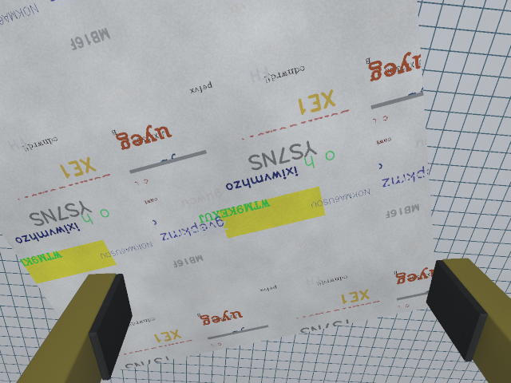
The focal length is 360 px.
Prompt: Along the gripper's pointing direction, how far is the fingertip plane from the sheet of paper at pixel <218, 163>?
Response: 7.1 centimeters

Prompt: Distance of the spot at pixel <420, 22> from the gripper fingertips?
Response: 11.5 centimeters

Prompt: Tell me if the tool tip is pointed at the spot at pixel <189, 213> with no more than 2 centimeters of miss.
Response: No

